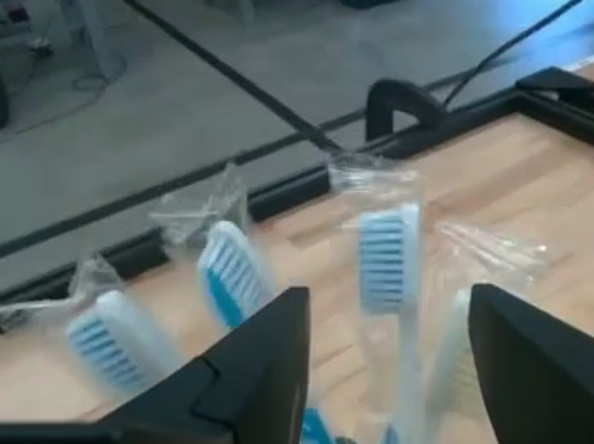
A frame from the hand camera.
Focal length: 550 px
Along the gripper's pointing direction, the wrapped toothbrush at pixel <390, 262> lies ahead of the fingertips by 3.5 cm.
